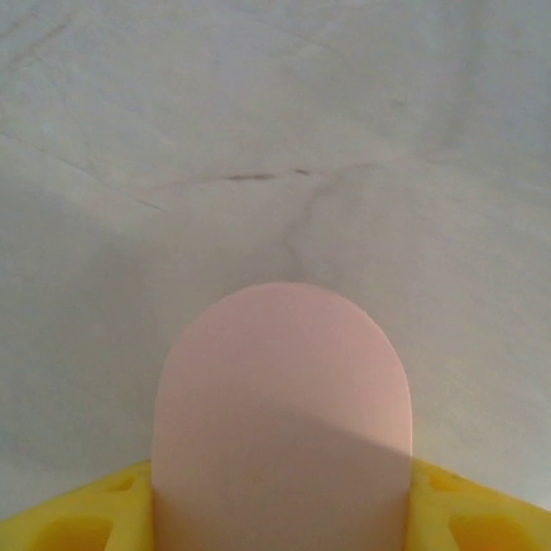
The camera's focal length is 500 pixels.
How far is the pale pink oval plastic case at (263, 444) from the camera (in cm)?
7.8
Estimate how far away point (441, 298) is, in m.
0.108
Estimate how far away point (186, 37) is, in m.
0.105
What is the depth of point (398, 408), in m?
0.078
